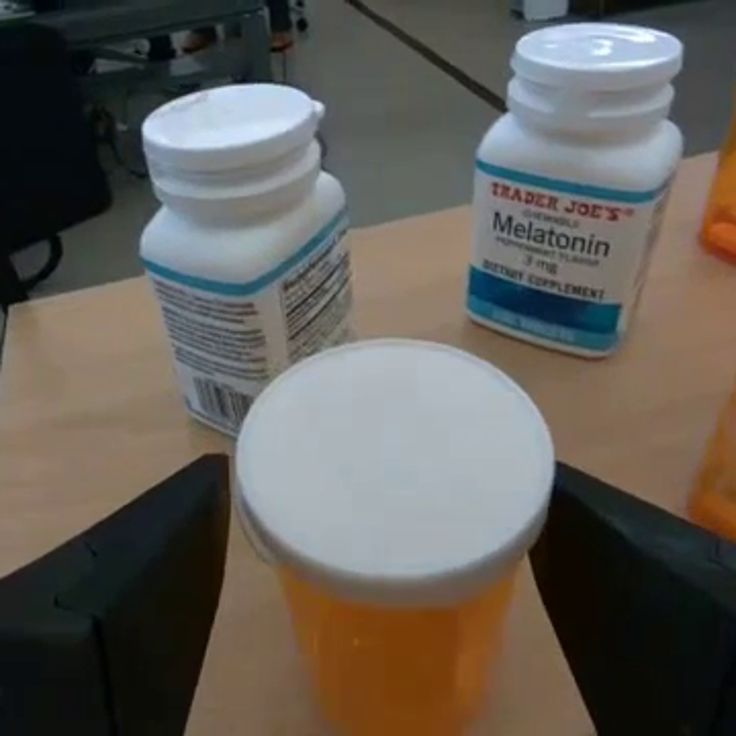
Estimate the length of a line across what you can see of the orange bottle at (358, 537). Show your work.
Actual span ≈ 3.6 cm
Edge pixels: (254, 537), (534, 537)
Span in the image = 534 − 254 = 280 px
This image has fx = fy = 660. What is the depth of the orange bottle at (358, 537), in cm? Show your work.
Depth = focal length × actual span / span in the image = 660 × 3.6 / 280 = 8.5 cm
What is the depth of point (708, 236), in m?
0.23
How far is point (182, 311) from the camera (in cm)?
15.9
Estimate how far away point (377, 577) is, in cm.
8.1
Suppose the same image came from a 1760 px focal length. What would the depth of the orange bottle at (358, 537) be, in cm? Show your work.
Depth = focal length × actual span / span in the image = 1760 × 3.6 / 280 = 22.6 cm
